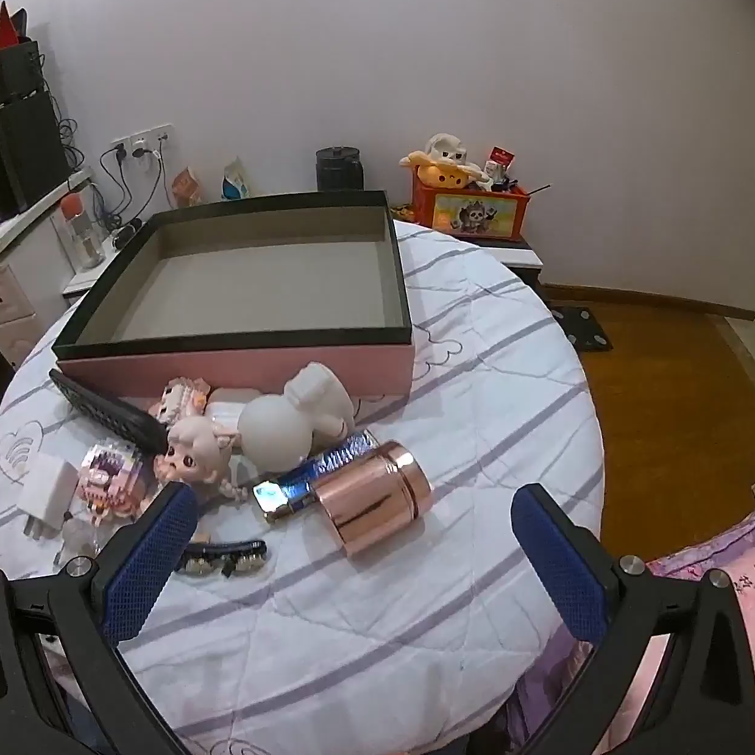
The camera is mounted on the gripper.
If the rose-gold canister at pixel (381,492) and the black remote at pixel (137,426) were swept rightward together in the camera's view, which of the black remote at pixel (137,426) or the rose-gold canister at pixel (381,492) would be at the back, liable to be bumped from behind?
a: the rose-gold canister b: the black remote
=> b
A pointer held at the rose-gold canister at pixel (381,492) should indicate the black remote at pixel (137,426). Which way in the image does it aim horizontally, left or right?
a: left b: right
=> a
